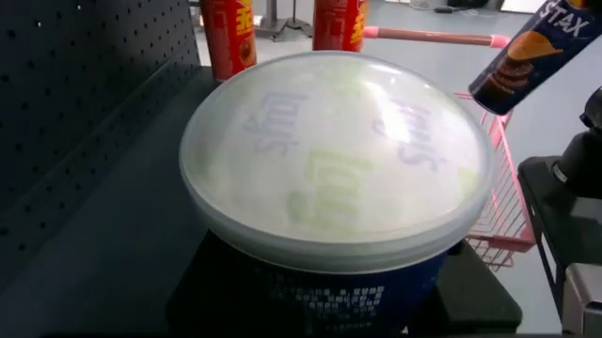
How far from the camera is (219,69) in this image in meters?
0.399

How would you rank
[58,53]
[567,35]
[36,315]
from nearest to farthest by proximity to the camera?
1. [36,315]
2. [58,53]
3. [567,35]

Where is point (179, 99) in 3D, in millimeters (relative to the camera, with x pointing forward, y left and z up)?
(460, 181, 117)

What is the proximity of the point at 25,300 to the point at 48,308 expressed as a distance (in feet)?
0.068

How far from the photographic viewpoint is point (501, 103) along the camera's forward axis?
413mm

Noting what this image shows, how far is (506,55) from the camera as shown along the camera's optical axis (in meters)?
0.387

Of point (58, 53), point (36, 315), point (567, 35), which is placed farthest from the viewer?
point (567, 35)

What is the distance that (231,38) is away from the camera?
0.371 metres

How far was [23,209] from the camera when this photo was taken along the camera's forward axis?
25.3 cm

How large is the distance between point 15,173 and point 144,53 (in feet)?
0.724

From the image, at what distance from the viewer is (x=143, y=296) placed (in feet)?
0.786

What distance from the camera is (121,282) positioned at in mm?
248

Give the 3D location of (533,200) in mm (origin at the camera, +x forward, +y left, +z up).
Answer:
(481, -368, -36)

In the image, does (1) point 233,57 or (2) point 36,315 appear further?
(1) point 233,57

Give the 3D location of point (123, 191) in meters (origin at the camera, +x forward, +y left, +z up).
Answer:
(0.323, 0.186, -0.014)

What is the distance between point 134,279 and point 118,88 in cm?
22.8

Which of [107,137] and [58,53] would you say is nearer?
[58,53]

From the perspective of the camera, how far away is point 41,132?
0.267 metres

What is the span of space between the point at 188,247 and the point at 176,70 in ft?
1.035

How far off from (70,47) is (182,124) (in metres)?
0.148

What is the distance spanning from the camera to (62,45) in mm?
280

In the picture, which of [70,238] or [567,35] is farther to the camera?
[567,35]

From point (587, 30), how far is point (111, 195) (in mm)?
538
